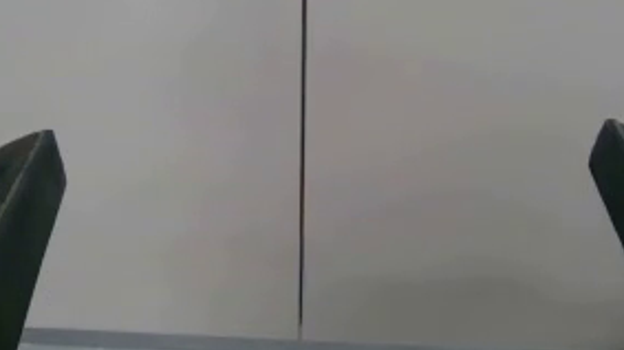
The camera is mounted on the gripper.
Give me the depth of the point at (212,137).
Around 512 mm.
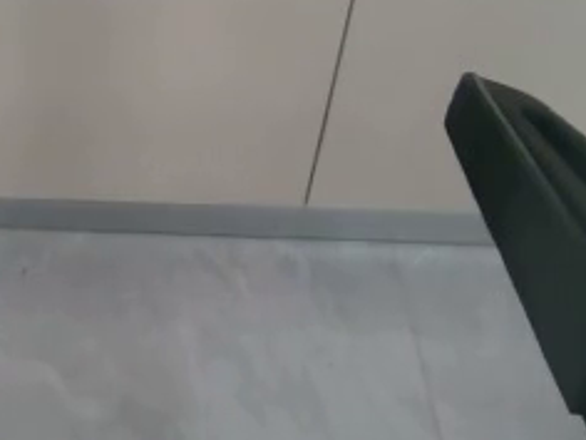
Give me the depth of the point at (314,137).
Around 760 mm.
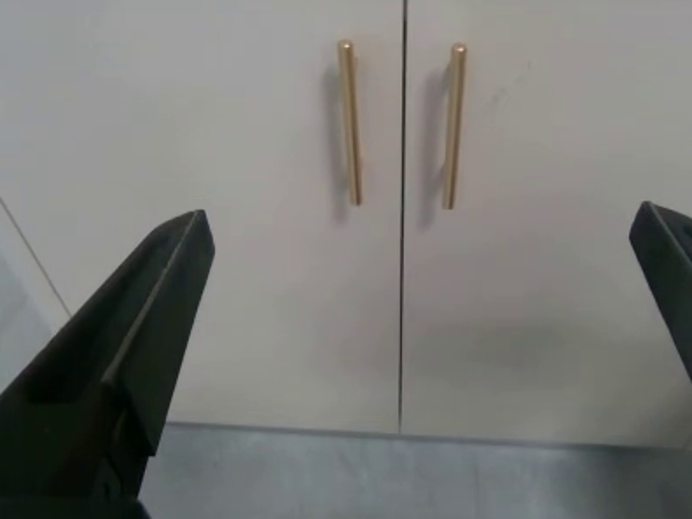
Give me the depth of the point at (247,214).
Around 523 mm.
